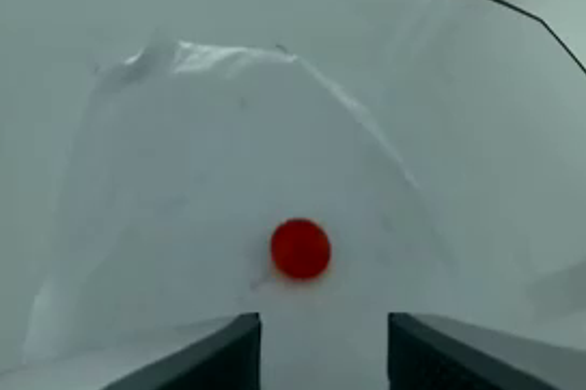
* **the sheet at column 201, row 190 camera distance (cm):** 15.1
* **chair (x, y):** No chair in view
